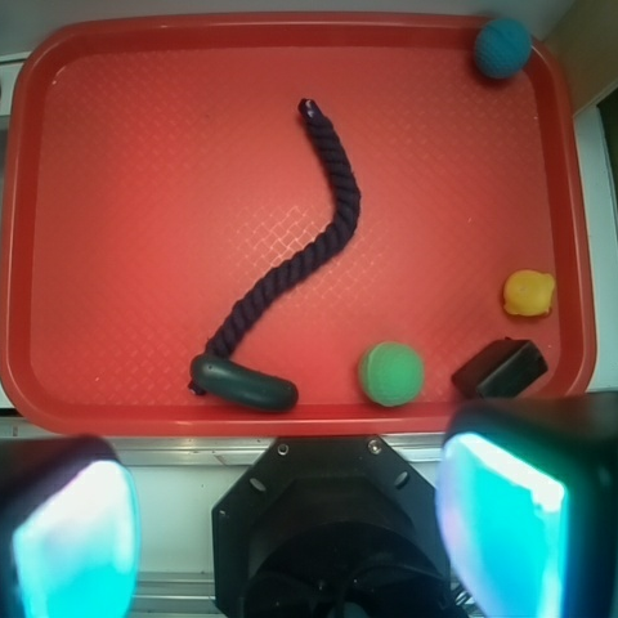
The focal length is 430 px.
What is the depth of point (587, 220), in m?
0.302
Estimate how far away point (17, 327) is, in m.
0.281
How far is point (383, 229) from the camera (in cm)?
29.8
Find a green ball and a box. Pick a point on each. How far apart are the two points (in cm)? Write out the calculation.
Green ball: at (390, 372), depth ~ 26.6 cm
Box: at (500, 370), depth ~ 24.6 cm
Difference across the image ~ 6.1 cm
Depth difference = 26.6 - 24.6 = 2.0 cm
Distance = sqrt(difference across the image**2 + depth difference**2) = sqrt(6.1**2 + 2.0**2) = 6.4 cm
